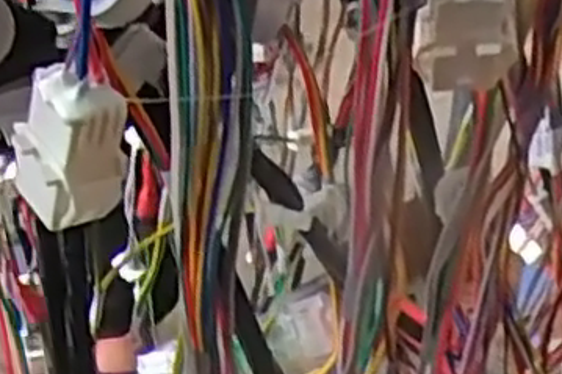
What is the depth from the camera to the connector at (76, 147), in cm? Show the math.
Opposite edges: (65, 63), (65, 230)
Actual span across the line of sight ≈ 3.6 cm
Span in the image = 230 - 63 = 167 px
Focal length ≈ 980 px
Depth = focal length · actual span / span in the image = 980 · 3.6 / 167 = 21.1 cm
